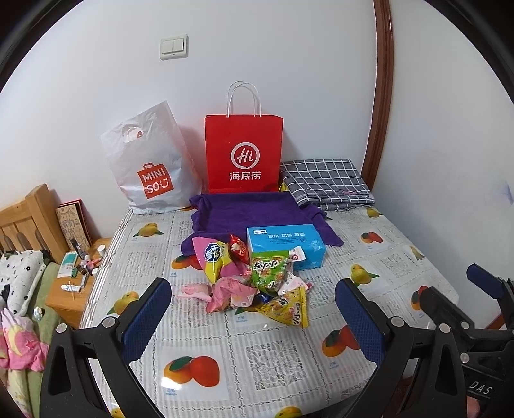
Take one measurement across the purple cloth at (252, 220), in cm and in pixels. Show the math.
Real size ≈ 34.4 cm
Edges: (193, 225), (323, 216)
Size in the image = √((323 - 193)² + (225 - 216)²) = 130 px
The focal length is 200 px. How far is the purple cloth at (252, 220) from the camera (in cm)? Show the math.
Depth = focal length · real size / size in the image = 200 · 34.4 / 130 = 52.9 cm
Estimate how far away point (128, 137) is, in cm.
39.5
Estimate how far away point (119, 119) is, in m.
0.478
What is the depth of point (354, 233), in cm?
51.5
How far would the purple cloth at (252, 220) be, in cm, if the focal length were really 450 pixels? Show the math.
Depth = focal length · real size / size in the image = 450 · 34.4 / 130 = 119.1 cm
